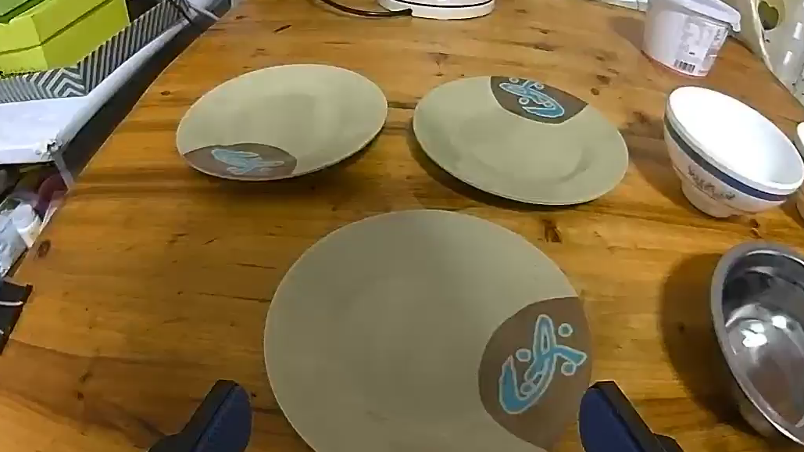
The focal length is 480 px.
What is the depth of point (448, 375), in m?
0.210
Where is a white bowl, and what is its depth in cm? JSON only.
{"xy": [711, 120], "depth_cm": 29.4}
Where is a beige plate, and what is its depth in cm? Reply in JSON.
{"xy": [429, 346], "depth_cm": 22.0}
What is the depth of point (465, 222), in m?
0.260
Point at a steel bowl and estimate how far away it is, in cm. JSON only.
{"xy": [798, 346], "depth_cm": 21.7}
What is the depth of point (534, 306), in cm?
23.0
